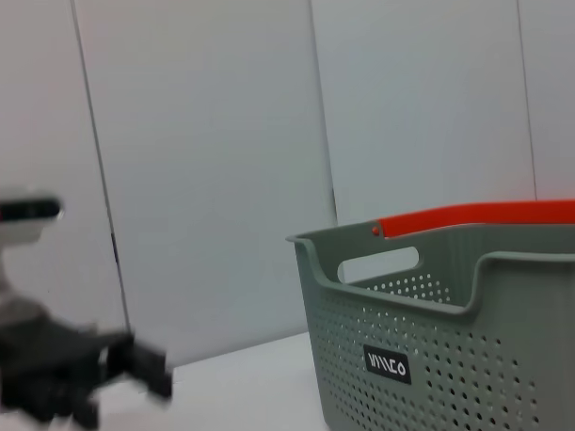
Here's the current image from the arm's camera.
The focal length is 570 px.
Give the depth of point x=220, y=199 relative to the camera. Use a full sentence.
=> The photo places point x=220, y=199 at a depth of 91.1 cm.
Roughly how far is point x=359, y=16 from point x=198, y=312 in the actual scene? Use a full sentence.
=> Point x=198, y=312 lies at a distance from point x=359, y=16 of about 51.3 cm.
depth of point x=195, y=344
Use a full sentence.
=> From where the picture was taken, point x=195, y=344 is about 90.0 cm away.
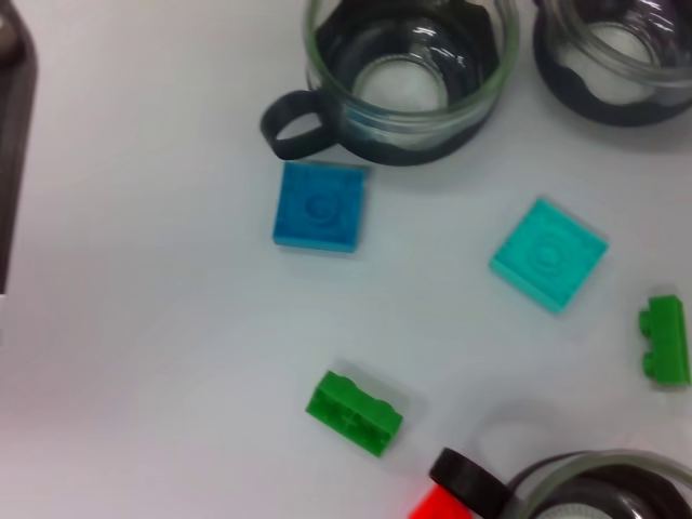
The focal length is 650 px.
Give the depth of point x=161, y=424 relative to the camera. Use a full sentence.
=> The photo places point x=161, y=424 at a depth of 24.7 cm.
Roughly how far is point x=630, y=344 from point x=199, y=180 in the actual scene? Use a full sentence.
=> Point x=199, y=180 lies at a distance from point x=630, y=344 of about 18.5 cm.
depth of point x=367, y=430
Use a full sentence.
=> From where the picture was taken, point x=367, y=430 is about 24.3 cm away.
